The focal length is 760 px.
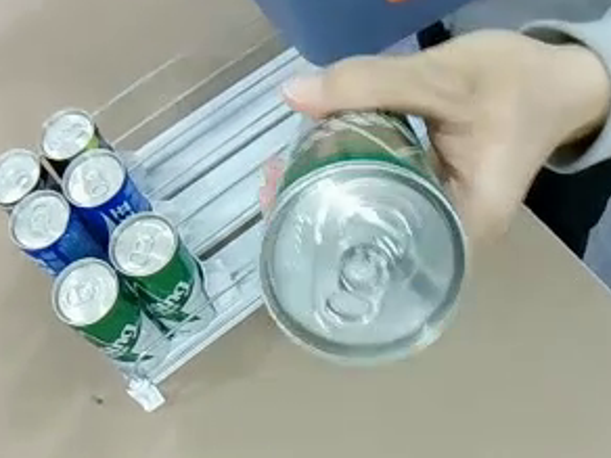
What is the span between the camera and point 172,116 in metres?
0.766

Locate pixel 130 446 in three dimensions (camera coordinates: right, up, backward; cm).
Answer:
(-15.2, -18.4, -61.5)

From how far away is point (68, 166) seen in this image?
0.614 meters

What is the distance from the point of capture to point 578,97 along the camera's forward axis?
1.089 ft

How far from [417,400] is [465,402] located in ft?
0.131

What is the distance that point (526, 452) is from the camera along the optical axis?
57.0 centimetres

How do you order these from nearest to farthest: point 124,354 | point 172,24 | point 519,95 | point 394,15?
point 519,95, point 394,15, point 124,354, point 172,24

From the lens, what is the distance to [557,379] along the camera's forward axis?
59.3 cm

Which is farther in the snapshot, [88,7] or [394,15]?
[88,7]

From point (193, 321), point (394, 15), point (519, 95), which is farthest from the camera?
point (193, 321)

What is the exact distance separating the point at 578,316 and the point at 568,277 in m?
0.038

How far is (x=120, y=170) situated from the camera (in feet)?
1.885

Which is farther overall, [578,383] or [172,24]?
[172,24]

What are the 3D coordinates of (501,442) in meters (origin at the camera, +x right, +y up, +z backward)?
(0.158, -0.171, -0.576)

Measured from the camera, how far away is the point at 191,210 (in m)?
0.703

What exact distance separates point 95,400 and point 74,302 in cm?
15.0

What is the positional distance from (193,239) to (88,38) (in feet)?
1.034

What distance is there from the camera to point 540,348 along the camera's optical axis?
60.7 centimetres

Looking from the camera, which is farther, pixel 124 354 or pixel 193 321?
pixel 193 321

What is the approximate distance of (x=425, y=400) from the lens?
601 mm

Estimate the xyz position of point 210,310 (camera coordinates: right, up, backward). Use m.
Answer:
(-0.081, -0.068, -0.631)

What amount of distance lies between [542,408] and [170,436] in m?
0.314

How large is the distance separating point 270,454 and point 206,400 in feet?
0.244
